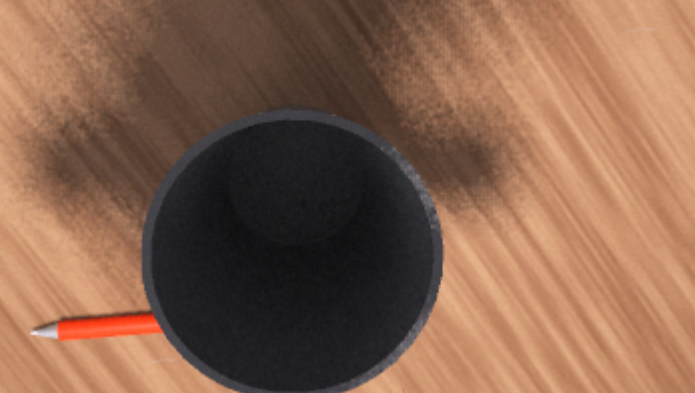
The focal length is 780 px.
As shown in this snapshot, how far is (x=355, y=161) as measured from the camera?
0.333 meters

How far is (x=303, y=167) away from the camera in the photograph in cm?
33.3

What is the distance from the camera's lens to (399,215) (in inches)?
11.02

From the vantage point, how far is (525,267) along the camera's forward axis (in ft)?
1.163

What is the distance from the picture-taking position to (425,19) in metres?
0.323

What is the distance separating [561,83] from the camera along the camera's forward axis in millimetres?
333

